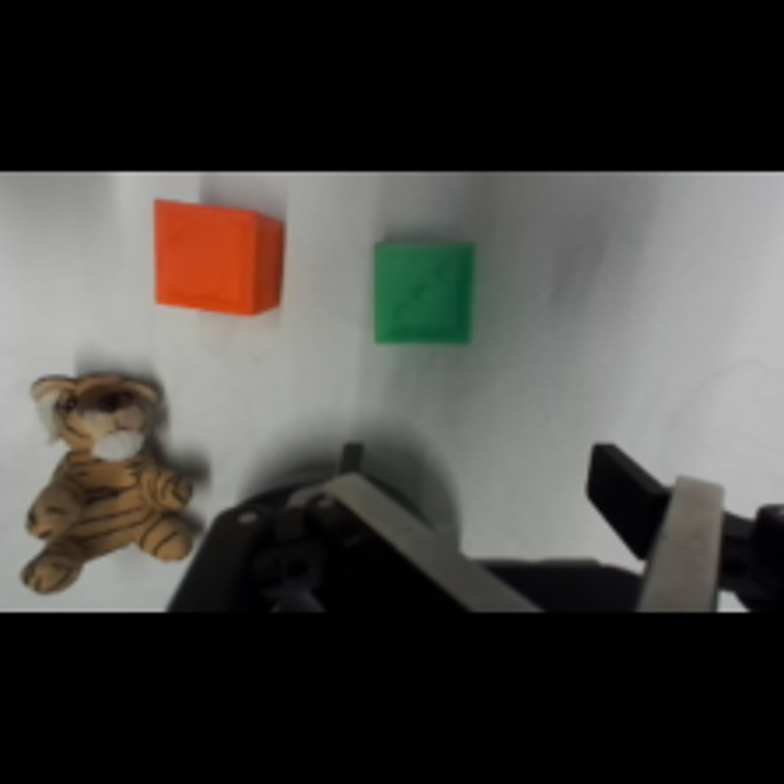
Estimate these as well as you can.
To put a marker next to the small red-orange cube @ (218, 257) on the side farthest from the small bright green cube @ (425, 292), should it go on the left or right of the small red-orange cube @ (218, 257) in the photo?
left
To push the small bright green cube @ (425, 292) toward the small red-orange cube @ (218, 257), which side of the small bright green cube @ (425, 292) does my hand go on, right or left, from the camera's view?
right
